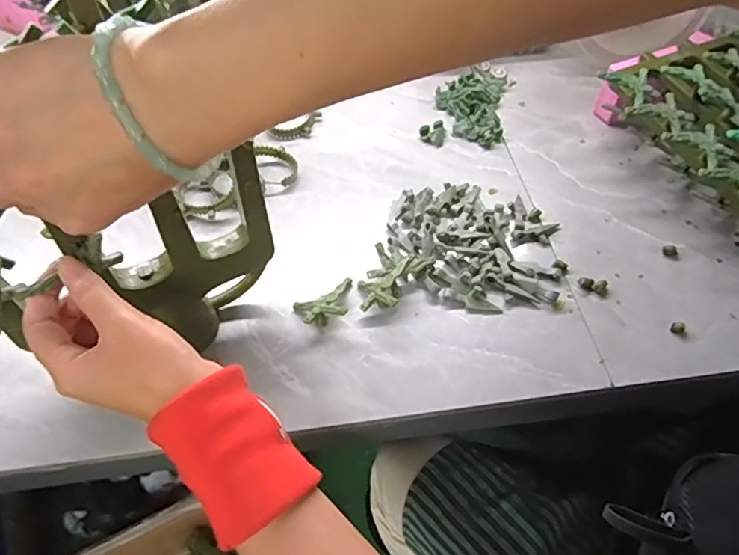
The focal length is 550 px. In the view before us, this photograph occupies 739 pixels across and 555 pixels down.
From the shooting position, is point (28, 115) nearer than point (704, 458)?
Yes

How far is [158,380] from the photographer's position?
0.325 metres

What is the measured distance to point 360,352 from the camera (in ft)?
1.611

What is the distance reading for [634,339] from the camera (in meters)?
0.497

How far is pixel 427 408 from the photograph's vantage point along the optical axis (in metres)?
0.455

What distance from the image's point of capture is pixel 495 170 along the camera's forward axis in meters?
0.642

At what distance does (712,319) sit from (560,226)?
0.169 meters

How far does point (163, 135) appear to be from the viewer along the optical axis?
21.5cm

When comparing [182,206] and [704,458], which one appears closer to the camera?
[704,458]

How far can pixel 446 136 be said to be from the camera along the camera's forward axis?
67.4 centimetres

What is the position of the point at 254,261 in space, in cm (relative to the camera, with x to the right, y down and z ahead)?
(-9.9, -1.4, 47.8)

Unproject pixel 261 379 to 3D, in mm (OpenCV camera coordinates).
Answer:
(-91, 87, 473)

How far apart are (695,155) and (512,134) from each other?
207 millimetres

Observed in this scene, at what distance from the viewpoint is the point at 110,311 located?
33.7 cm

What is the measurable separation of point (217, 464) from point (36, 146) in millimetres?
183

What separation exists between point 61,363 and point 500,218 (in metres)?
0.423

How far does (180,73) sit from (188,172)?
0.155 ft

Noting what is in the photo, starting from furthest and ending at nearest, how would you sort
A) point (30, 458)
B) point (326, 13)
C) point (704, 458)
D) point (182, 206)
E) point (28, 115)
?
point (182, 206) > point (704, 458) > point (30, 458) > point (28, 115) > point (326, 13)

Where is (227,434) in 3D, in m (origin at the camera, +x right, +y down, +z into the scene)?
(-0.081, 0.090, 0.318)

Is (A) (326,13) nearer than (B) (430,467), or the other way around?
(A) (326,13)

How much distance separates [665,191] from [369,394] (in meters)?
0.425

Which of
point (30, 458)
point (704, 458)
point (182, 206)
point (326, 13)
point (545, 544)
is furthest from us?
point (182, 206)

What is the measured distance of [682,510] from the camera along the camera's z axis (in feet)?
1.429
